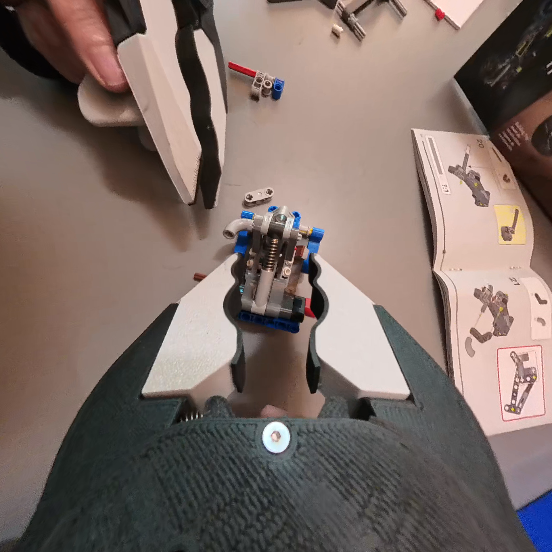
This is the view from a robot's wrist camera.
**Question:** Is it more than 60 mm from the camera to the blue-and-grey brick assembly at (276, 268)?
(A) Yes
(B) No
**Answer:** A

**Question:** Can you see whether the spot at pixel (286, 354) or the spot at pixel (526, 348) is farther from the camera?
(A) the spot at pixel (286, 354)
(B) the spot at pixel (526, 348)
**Answer:** B

**Question:** The spot at pixel (421, 254) is it farther from camera than the spot at pixel (319, 234)?
(A) No
(B) Yes
**Answer:** B

**Question:** At what distance from the camera does the small grey connector at (258, 195) appear?
(A) 84 mm
(B) 176 mm
(C) 40 mm
**Answer:** B

**Question:** Camera distance of the spot at pixel (240, 52)?
(A) 101 mm
(B) 198 mm
(C) 52 mm
**Answer:** B

**Question:** what's the real distance the small grey connector at (258, 195) to the spot at pixel (319, 234)
(A) 31 mm
(B) 17 mm
(C) 9 mm
(D) 60 mm
**Answer:** D

